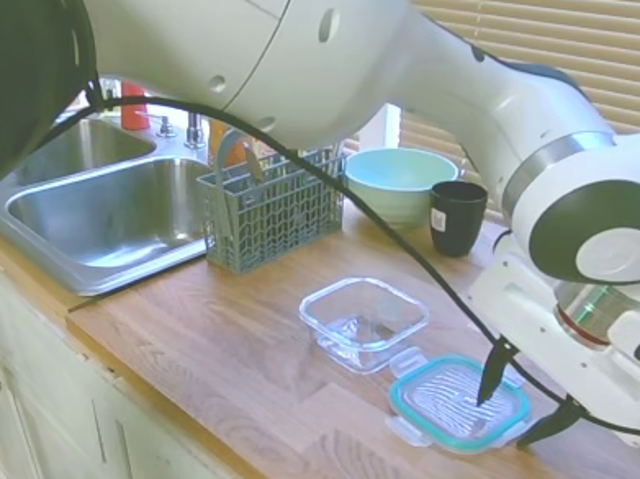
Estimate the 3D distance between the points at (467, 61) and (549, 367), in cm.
28.0
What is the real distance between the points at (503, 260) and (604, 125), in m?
0.17
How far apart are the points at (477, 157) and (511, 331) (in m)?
0.18
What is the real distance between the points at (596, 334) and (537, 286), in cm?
6.9
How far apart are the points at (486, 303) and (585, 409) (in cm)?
12.3
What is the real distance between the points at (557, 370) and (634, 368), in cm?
7.3
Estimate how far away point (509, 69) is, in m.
0.46
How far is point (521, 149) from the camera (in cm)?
42.8
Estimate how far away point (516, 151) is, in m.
0.43
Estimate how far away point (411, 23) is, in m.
0.32
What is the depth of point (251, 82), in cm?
28.0
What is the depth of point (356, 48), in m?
0.28
